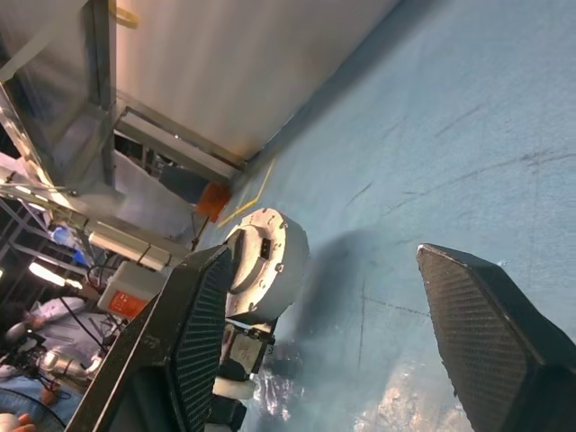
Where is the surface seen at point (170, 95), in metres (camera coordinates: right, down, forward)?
(-0.257, -0.273, 0.799)

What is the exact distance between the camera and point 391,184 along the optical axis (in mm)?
285

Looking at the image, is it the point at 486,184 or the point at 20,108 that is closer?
the point at 486,184

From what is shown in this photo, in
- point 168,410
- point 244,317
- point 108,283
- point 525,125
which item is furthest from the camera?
point 108,283

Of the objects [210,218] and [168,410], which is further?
[210,218]

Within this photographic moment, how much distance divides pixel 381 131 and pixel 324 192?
0.09 meters

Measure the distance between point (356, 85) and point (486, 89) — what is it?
0.26 meters

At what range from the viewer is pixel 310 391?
25.2 centimetres

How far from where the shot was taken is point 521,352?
6.1 cm

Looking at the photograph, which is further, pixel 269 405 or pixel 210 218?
pixel 210 218

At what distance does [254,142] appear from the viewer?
2.809 feet

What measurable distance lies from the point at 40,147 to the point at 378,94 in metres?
0.57

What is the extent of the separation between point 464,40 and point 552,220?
0.661 feet

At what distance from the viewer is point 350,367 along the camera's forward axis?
22.7 cm

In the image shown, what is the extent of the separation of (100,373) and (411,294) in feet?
0.60

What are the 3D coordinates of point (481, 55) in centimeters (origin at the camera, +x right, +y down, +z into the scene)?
(14.4, -11.8, 25.7)

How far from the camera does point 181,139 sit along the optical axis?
2.912 ft

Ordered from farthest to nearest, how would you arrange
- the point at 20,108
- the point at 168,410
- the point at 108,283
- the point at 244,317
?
the point at 108,283
the point at 20,108
the point at 244,317
the point at 168,410

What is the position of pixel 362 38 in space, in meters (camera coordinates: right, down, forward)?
(0.120, -0.274, 0.543)

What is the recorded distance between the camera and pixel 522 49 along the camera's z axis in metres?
0.22

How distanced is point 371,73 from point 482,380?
0.44 meters

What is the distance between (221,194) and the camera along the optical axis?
96.3 centimetres

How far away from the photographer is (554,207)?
0.514 feet
